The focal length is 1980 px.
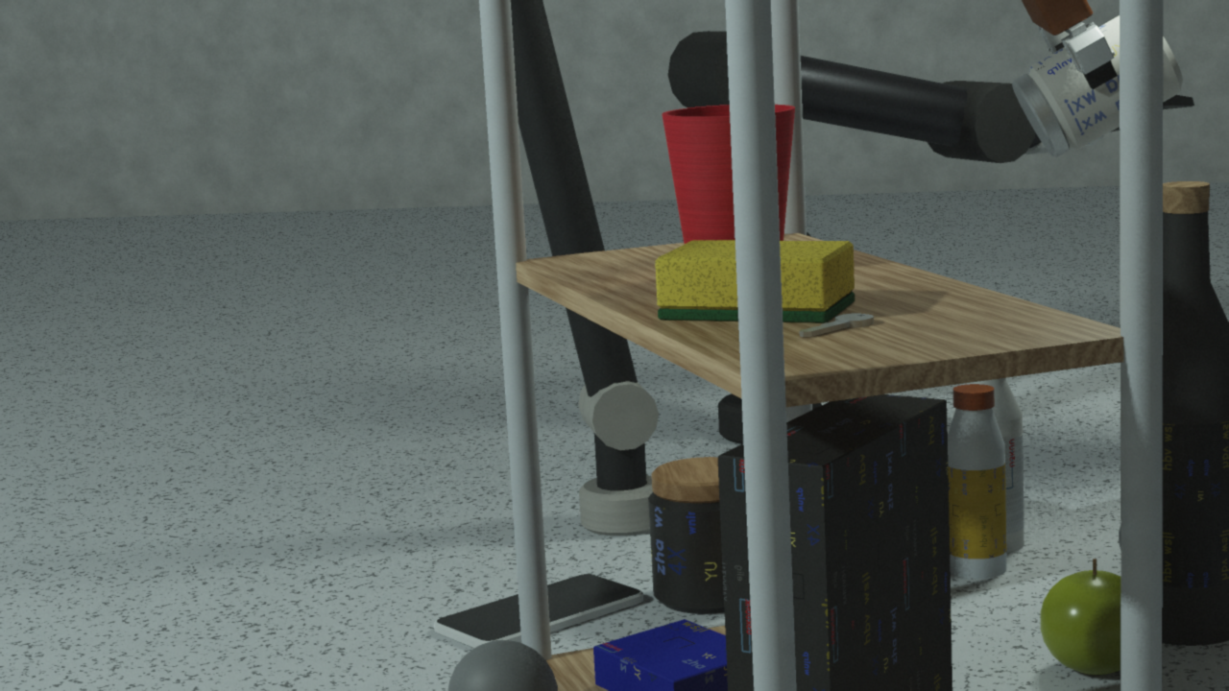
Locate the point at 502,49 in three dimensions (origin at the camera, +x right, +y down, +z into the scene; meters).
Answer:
(-0.069, -0.183, 1.227)

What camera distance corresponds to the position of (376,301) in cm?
276.1

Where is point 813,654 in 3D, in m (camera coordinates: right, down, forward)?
(0.102, 0.158, 1.012)

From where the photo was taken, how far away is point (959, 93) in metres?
1.89

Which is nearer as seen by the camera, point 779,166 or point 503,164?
point 779,166

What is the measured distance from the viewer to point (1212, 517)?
1.29 metres

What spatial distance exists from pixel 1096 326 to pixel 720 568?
19.66 inches

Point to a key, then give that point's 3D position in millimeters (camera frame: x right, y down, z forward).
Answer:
(839, 324), at (112, -10, 987)

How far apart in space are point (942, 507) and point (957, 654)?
23.1 cm

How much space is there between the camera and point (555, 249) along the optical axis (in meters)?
1.58

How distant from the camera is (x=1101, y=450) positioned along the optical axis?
5.882 ft

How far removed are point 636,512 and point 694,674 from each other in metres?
0.42

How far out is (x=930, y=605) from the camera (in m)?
1.11

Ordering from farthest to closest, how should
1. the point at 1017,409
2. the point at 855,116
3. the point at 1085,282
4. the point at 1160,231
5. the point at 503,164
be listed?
the point at 1085,282, the point at 855,116, the point at 1017,409, the point at 503,164, the point at 1160,231

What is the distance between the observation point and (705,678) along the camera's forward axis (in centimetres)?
120.2

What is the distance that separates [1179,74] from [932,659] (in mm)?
705

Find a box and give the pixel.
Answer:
(663,660)

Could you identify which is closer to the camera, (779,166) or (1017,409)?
(779,166)

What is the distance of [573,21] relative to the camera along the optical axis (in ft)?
11.90
